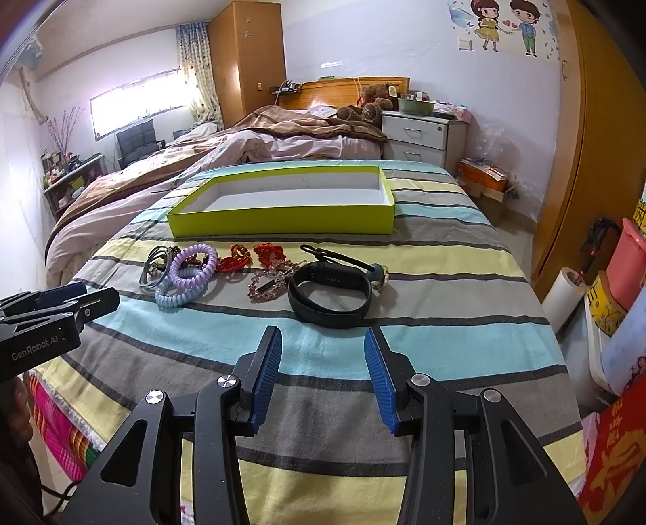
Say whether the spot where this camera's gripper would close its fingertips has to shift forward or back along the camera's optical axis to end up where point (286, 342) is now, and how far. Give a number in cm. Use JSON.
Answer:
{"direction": "forward", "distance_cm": 3.2}

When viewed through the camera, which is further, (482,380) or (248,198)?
(248,198)

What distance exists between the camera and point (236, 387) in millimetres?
74

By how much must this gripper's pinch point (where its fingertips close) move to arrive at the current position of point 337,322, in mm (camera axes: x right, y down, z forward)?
(10, -2, 37)

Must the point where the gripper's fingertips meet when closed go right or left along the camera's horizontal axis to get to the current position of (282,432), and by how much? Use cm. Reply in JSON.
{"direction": "left", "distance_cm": 2.2}

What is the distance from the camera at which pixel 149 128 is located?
1.886 meters

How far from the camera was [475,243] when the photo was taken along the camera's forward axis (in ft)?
0.774

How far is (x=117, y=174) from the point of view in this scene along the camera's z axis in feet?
4.363

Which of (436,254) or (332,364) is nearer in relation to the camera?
(332,364)

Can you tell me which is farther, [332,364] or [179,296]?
[179,296]

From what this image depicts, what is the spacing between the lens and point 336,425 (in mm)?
115

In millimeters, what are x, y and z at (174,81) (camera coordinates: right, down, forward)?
(-1729, -2242, 1895)

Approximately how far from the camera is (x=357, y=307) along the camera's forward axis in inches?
7.25

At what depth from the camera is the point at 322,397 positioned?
129 mm

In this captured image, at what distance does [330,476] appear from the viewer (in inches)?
3.62

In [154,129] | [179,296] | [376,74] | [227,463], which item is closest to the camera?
[227,463]

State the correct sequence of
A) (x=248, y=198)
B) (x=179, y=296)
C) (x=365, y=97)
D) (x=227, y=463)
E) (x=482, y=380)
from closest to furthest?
(x=227, y=463), (x=482, y=380), (x=179, y=296), (x=248, y=198), (x=365, y=97)

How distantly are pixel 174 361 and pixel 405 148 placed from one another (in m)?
1.407

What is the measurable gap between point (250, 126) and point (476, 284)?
7.400 ft

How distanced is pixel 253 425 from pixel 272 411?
67mm

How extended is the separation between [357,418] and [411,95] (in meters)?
1.773

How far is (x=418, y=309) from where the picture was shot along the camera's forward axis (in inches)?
6.97

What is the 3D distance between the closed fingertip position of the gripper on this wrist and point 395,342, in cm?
5.7

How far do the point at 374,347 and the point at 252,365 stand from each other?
0.168 feet

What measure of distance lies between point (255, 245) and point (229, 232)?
4.4cm

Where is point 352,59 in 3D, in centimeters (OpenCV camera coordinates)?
(26.2, -177.6, 151.1)

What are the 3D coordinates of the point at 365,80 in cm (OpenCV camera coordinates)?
(33.9, -145.5, 146.1)
